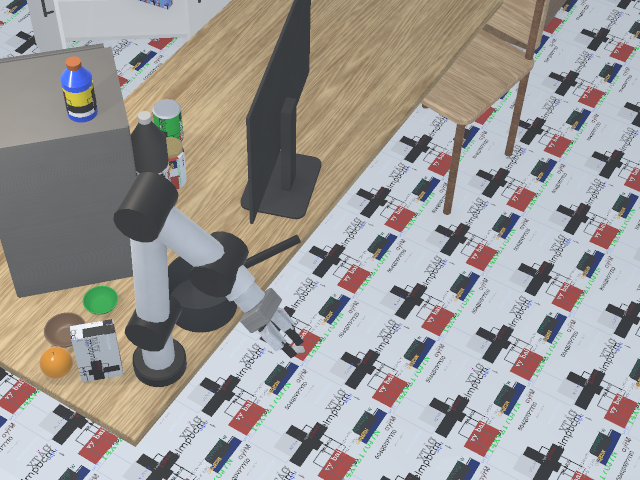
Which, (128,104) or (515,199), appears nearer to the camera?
(128,104)

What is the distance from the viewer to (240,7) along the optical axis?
3392mm

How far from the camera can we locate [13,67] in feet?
8.110

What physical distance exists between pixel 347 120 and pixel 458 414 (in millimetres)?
985

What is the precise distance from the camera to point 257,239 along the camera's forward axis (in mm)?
2810

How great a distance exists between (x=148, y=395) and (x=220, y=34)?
123.8 cm

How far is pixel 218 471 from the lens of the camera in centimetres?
329.9

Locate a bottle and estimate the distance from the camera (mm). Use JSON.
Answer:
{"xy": [78, 91], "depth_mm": 2302}

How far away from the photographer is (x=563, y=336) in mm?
3637

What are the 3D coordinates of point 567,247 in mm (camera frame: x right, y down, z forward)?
(844, 26, 3879)

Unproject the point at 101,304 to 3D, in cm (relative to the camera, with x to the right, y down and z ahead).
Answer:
(-51.2, 15.1, 266.5)

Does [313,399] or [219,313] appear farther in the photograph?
[313,399]

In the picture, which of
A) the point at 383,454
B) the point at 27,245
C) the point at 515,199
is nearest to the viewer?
the point at 27,245

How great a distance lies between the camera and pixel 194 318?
2581 millimetres

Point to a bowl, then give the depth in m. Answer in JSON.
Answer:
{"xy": [61, 328], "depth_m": 2.618}

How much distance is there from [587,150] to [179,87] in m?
1.716

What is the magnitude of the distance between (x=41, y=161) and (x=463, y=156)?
2.098m

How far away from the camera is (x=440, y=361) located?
356.5cm

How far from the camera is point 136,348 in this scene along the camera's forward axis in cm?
255.3
